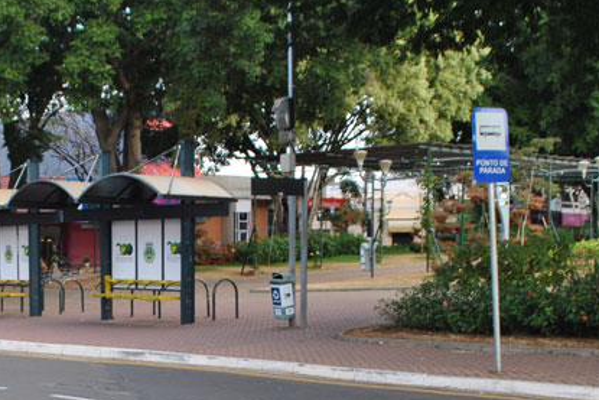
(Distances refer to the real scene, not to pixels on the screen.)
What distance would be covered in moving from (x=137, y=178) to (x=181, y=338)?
14.0ft

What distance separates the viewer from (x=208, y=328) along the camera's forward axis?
2012cm

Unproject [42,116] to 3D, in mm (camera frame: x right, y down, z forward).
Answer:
(-10047, -3335, 41667)

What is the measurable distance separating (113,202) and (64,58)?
27.2ft

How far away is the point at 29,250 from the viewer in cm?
2481

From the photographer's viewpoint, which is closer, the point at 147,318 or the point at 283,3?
the point at 283,3

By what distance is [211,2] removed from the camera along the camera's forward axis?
17338 millimetres

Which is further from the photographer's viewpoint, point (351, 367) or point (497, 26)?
point (497, 26)

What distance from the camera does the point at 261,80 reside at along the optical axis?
121 ft

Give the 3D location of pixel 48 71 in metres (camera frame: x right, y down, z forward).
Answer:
(-8.17, -4.22, 34.77)

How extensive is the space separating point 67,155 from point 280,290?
3184 cm

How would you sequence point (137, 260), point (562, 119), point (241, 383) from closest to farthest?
point (241, 383), point (137, 260), point (562, 119)

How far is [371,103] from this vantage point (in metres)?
42.8

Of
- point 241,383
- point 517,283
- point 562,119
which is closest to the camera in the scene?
point 241,383

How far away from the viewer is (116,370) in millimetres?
14699

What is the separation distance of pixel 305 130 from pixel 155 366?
28969 mm

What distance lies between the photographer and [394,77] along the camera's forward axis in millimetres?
41482

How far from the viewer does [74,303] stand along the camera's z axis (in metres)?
29.1

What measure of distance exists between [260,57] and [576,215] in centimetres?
3860

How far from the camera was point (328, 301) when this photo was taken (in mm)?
26251

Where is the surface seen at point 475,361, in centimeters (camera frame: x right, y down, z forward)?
(224, 209, 1418)

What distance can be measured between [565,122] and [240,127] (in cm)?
1755
